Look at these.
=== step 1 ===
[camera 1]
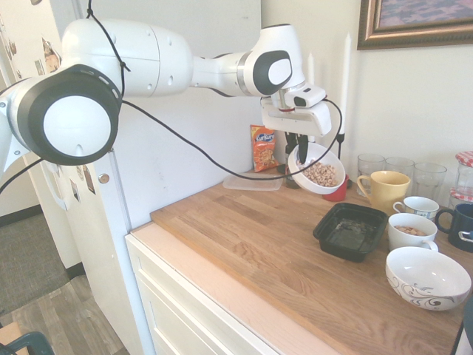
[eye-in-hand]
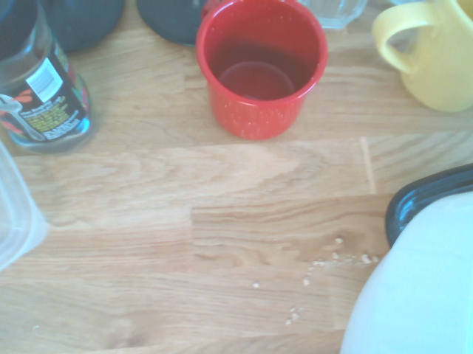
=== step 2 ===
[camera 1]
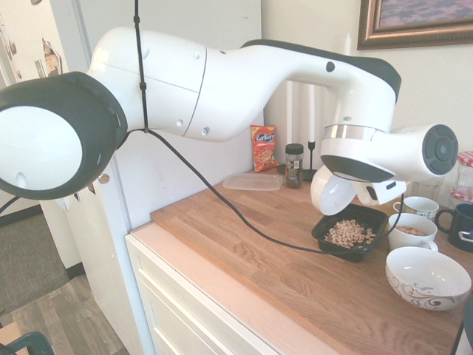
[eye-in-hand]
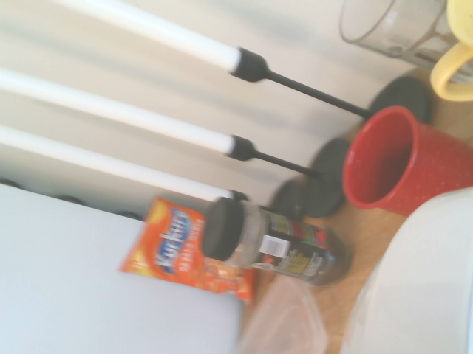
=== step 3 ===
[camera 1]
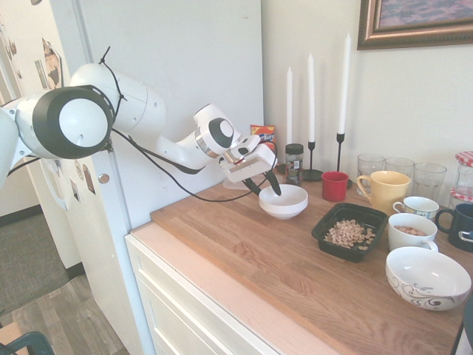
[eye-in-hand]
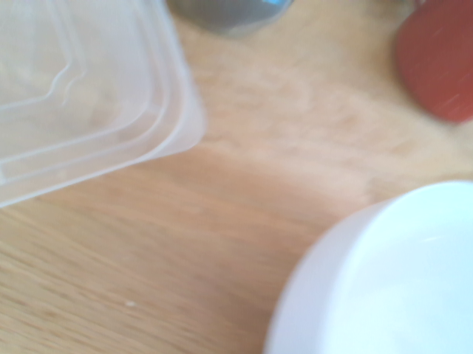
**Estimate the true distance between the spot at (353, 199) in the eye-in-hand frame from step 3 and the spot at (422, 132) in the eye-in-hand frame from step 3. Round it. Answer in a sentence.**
The vector from the spot at (353, 199) in the eye-in-hand frame from step 3 to the spot at (422, 132) in the eye-in-hand frame from step 3 has a length of 8 centimetres.

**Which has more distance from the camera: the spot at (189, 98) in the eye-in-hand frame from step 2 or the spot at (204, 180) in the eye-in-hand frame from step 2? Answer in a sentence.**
Depth comparison of the spot at (204, 180) in the eye-in-hand frame from step 2 and the spot at (189, 98) in the eye-in-hand frame from step 2: the farther is the spot at (204, 180) in the eye-in-hand frame from step 2.

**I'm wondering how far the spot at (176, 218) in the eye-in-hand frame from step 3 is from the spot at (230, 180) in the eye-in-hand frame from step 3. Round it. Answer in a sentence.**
The estimated distance from the spot at (176, 218) in the eye-in-hand frame from step 3 to the spot at (230, 180) in the eye-in-hand frame from step 3 is 3 centimetres.

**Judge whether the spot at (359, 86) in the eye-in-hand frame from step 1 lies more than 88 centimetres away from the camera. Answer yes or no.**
No

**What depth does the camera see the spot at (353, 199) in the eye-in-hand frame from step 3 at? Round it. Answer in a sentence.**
The image puts the spot at (353, 199) in the eye-in-hand frame from step 3 at a depth of 22 centimetres.

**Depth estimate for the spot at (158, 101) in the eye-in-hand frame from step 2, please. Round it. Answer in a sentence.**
The estimated depth of the spot at (158, 101) in the eye-in-hand frame from step 2 from the camera is 59 centimetres.

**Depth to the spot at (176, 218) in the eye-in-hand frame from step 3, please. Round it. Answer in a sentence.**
From the lens, the spot at (176, 218) in the eye-in-hand frame from step 3 is about 17 centimetres away.

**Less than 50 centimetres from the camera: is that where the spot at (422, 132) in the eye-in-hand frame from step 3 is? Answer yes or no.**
Yes

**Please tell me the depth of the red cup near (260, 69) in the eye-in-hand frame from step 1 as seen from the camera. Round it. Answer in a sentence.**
The distance from the camera to the red cup near (260, 69) in the eye-in-hand frame from step 1 is 37 centimetres.

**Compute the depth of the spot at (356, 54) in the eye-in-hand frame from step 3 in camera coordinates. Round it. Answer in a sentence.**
Seen from the camera, the spot at (356, 54) in the eye-in-hand frame from step 3 lies at a depth of 25 centimetres.

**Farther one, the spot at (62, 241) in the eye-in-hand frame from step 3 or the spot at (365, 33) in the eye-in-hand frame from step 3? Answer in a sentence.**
In terms of distance to the camera, between the spot at (62, 241) in the eye-in-hand frame from step 3 and the spot at (365, 33) in the eye-in-hand frame from step 3 the larger belongs to the spot at (365, 33) in the eye-in-hand frame from step 3.

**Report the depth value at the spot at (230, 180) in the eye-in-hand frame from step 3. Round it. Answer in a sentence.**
The camera is separated from the spot at (230, 180) in the eye-in-hand frame from step 3 by 19 centimetres.

